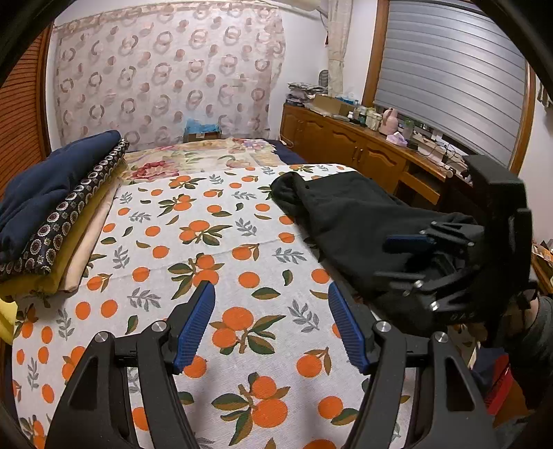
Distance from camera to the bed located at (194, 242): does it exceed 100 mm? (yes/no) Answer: yes
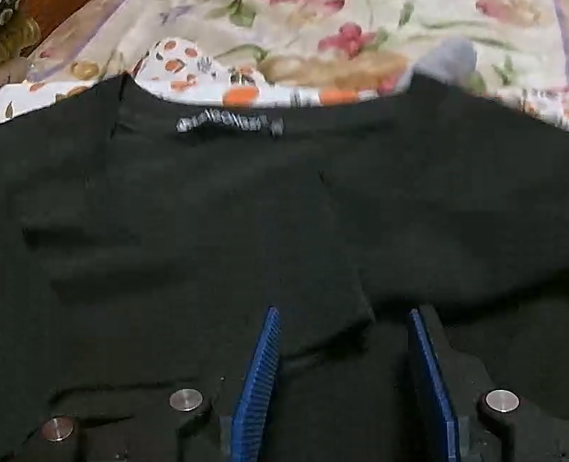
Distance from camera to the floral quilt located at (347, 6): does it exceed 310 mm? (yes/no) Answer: yes
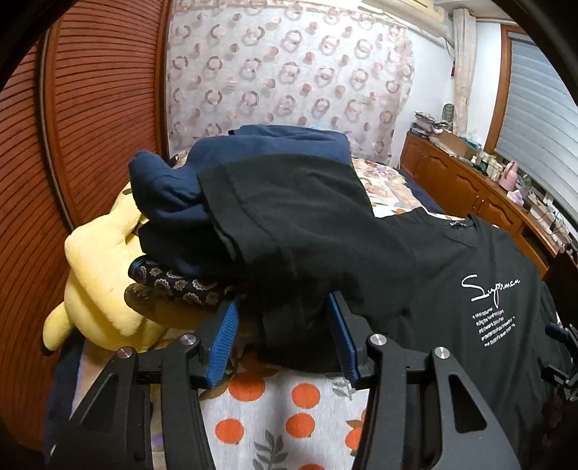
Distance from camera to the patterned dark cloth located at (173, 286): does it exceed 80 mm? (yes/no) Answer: yes
